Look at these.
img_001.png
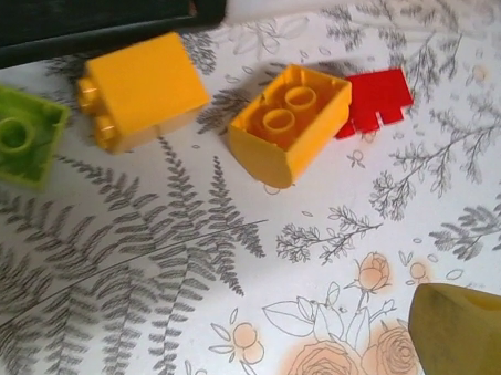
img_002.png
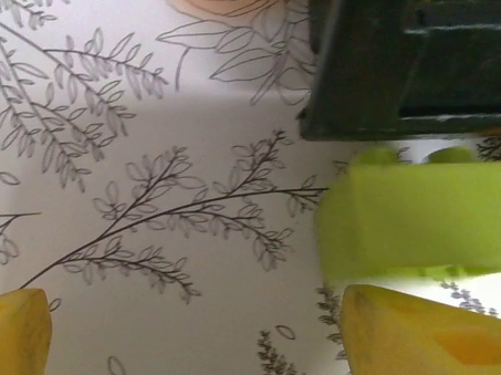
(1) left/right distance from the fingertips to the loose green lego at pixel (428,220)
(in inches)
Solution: 1.7 inches to the right
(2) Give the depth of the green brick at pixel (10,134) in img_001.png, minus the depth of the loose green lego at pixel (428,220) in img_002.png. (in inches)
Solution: 3.0 inches
